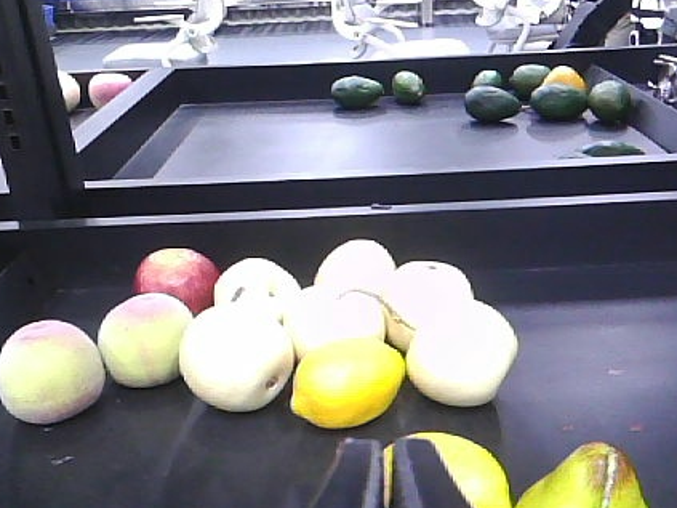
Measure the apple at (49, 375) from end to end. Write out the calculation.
True span ~ 7.9 cm
Edges: (25, 325), (70, 416)
Apparent span = sqrt((70 - 25)**2 + (416 - 325)**2) = 102 px
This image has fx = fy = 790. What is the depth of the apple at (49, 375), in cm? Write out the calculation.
Distance = focal length * true span / apparent span = 790 * 7.9 / 102 = 61.2 cm
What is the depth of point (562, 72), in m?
1.40
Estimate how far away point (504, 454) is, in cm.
55.9
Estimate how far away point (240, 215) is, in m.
0.82
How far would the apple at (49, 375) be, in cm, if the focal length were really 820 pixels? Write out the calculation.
Distance = focal length * true span / apparent span = 820 * 7.9 / 102 = 63.5 cm
